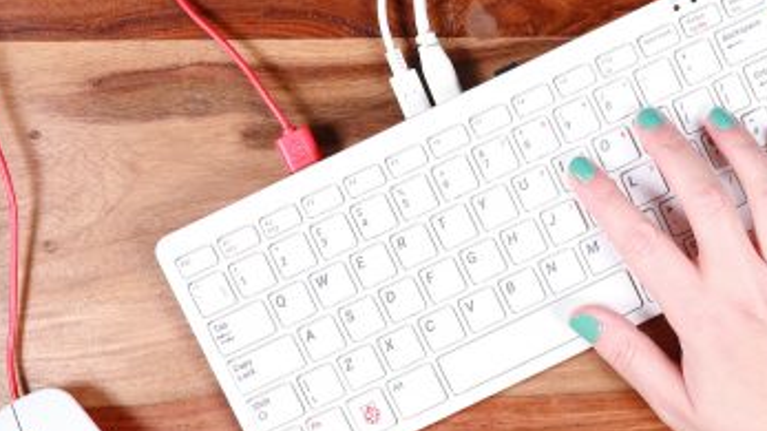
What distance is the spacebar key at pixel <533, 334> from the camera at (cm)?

Its depth is about 71.8cm.

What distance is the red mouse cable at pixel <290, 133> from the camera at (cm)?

Its depth is about 73.0cm.

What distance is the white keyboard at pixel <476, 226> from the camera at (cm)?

Its depth is about 72.0cm.

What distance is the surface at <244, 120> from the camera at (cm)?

Its depth is about 75.3cm.

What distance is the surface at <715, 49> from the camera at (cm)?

Its depth is about 72.6cm.

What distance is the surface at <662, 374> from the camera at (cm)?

Its depth is about 71.6cm.

